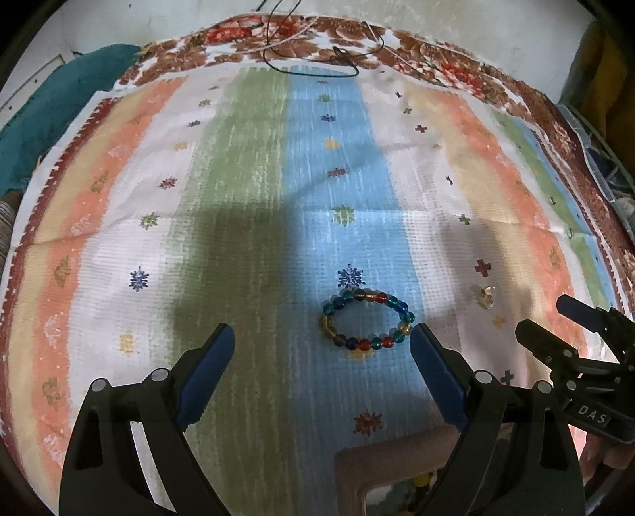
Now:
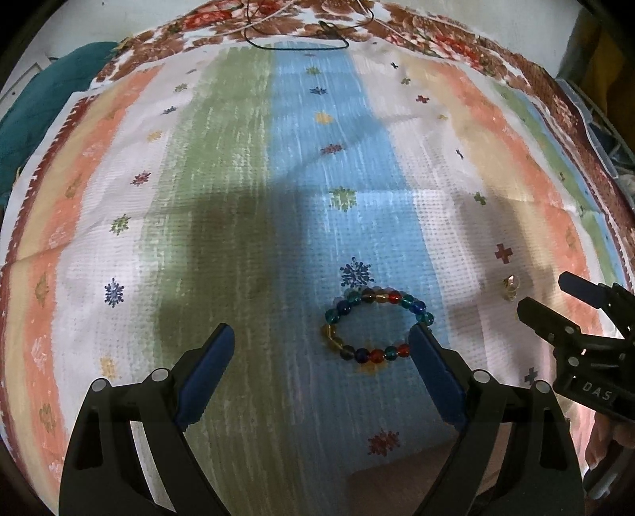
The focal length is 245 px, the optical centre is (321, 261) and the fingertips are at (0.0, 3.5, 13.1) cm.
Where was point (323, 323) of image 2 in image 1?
[321, 315]
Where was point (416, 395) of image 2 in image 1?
[398, 382]
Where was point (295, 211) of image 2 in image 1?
[303, 223]
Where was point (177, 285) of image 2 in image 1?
[199, 277]
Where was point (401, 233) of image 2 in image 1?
[391, 247]
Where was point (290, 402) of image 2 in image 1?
[290, 379]
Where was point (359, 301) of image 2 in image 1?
[351, 299]
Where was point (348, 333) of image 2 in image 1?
[341, 324]
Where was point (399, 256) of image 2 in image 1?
[387, 264]
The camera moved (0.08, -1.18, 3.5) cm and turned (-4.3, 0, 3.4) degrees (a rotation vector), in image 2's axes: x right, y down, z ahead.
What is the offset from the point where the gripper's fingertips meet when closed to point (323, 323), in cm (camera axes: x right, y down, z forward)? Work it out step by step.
Same point in image 1: (321, 315)
Lens distortion: small
With the camera's turn undone = (321, 315) rotated by (4.3, 0, -3.4) degrees = (324, 296)
Disparity in y = 296 - 323 = -27 px
Pixels from centre = 296 - 261 = 35 px
Depth = (focal length * move down - pixels from centre * move ahead) / disparity = (245 * (-1.18) - 35 * 3.5) / (-27) = (-289.1 - 122.5) / (-27) = -411.6 / (-27) = 15.2 cm
Right of the camera = (x - centre x) * depth / focal length = (323 - 321) * 15.2 / 245 = 0.1 cm
Down from the camera = (y - centre y) * depth / focal length = (323 - 261) * 15.2 / 245 = 3.8 cm
From the fingertips = (right, down, depth) - fingertips = (0.1, 3.8, 15.2) - (0.0, 3.5, 13.1) = (0.1, 0.3, 2.1) cm
Between the fingers? no
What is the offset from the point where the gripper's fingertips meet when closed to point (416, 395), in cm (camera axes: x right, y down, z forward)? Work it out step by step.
Same point in image 1: (398, 382)
Lens distortion: too large to triangulate
Depth: about 13.3 cm
Right of the camera: about 6.2 cm
Down from the camera: about 8.7 cm
From the fingertips = (right, down, depth) - fingertips = (6.2, 8.7, 13.3) - (0.0, 3.5, 13.1) = (6.2, 5.2, 0.2) cm
Between the fingers? no
